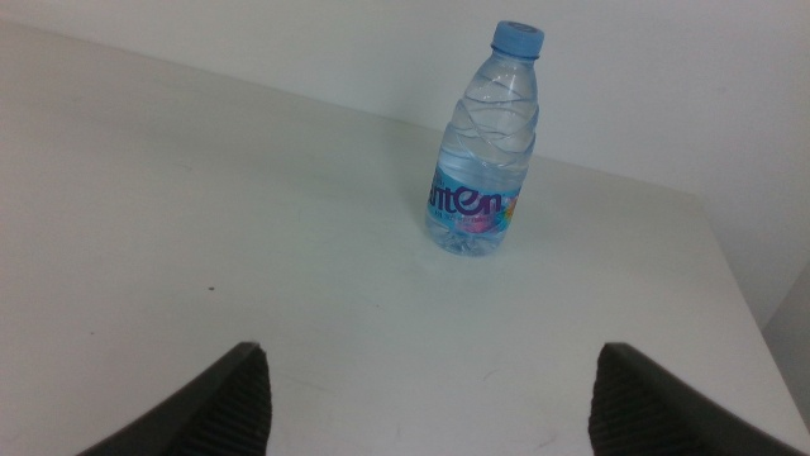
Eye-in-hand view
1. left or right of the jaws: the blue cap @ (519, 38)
right
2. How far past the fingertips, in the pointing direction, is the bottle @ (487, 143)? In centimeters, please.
about 27.7 cm
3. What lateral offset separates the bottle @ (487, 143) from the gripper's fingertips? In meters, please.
0.047 m right
